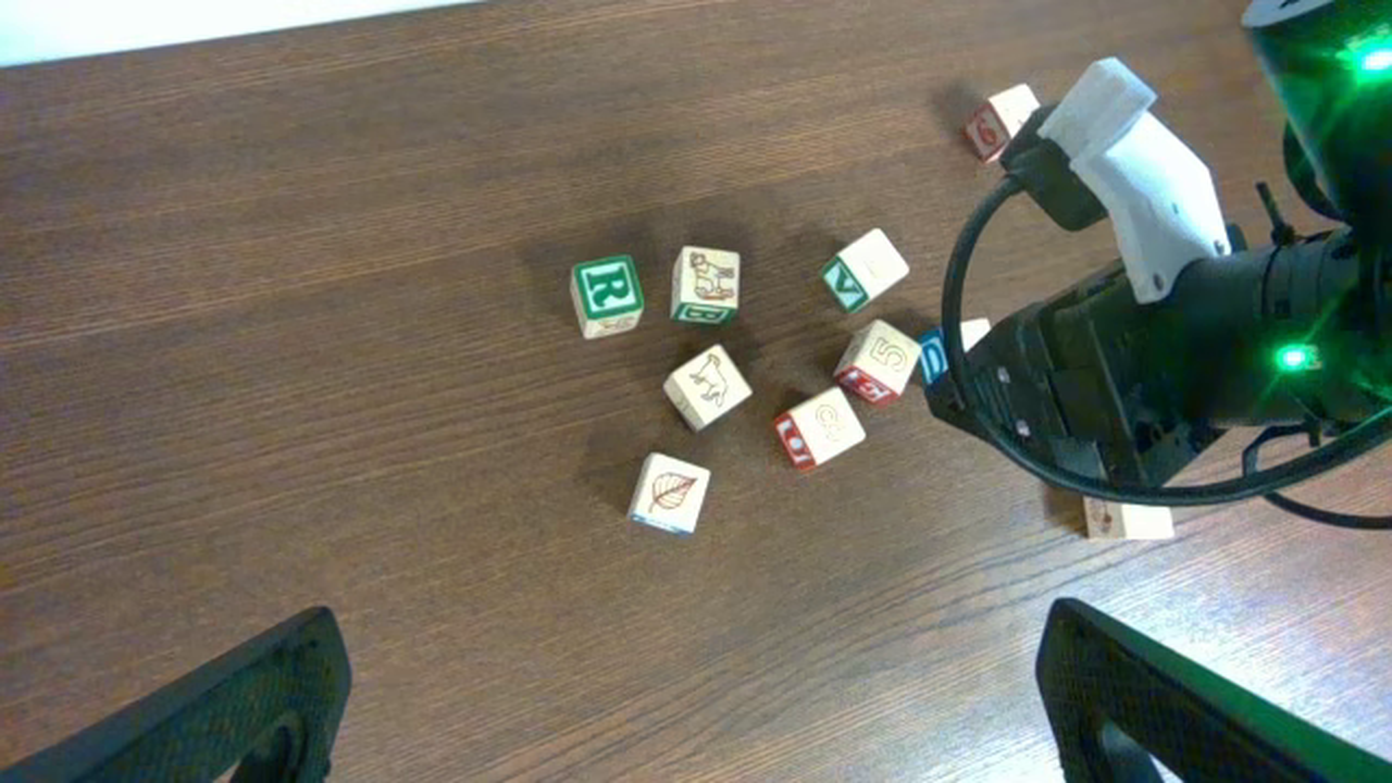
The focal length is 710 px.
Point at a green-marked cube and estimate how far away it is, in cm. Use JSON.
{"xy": [605, 292], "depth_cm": 34.7}
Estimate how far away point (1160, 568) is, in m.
0.41
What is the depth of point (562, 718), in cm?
33.1
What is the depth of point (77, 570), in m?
0.30
